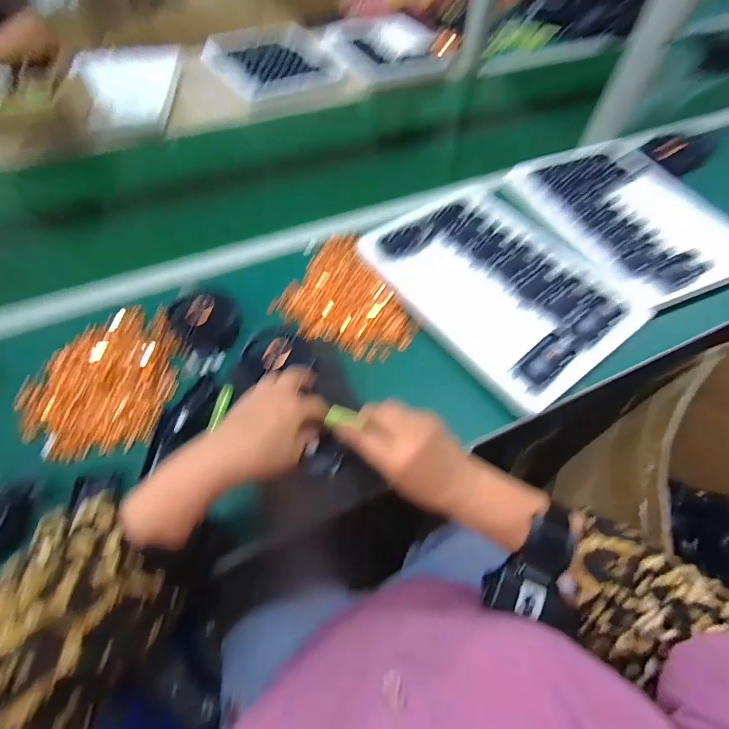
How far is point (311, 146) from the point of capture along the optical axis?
2.919 feet

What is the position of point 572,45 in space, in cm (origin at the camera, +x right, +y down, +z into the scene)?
(60.3, -92.2, 105.4)

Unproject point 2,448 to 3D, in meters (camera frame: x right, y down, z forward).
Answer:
(-0.405, 0.094, 0.407)

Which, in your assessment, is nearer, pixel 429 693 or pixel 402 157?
pixel 429 693

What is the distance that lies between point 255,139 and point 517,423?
81.4 cm

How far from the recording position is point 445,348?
49.3 cm

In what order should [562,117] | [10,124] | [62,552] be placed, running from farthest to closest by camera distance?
1. [562,117]
2. [10,124]
3. [62,552]

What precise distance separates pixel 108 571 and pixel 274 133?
2.949ft

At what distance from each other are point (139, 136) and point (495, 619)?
0.984 meters

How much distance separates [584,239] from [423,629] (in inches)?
23.33

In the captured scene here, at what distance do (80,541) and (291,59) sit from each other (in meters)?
1.094

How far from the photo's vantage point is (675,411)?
1.732ft

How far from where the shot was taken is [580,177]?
2.179 ft

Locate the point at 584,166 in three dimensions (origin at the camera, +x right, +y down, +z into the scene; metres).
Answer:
(0.411, -0.370, 0.682)

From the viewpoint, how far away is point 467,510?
0.318 metres

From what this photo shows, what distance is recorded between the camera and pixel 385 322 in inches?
19.85

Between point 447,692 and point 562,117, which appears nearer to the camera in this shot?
point 447,692

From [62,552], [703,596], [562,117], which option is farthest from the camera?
[562,117]

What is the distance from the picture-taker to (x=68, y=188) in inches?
40.16

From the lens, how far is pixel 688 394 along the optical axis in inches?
21.27

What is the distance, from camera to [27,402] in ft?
1.431

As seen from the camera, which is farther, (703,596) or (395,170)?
(395,170)

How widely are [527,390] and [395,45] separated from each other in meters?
0.994
